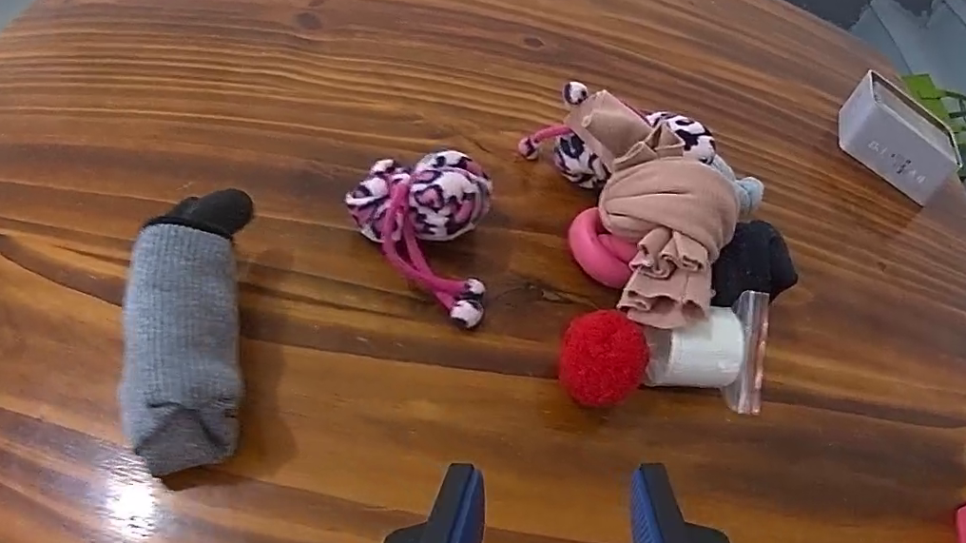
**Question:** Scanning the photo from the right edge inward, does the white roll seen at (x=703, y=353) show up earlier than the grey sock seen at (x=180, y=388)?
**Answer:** yes

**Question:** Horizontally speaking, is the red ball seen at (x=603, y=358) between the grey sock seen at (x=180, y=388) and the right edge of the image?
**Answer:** yes

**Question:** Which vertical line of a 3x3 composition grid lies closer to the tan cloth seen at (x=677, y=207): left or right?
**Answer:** right

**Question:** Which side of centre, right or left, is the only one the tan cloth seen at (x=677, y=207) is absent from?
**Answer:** left

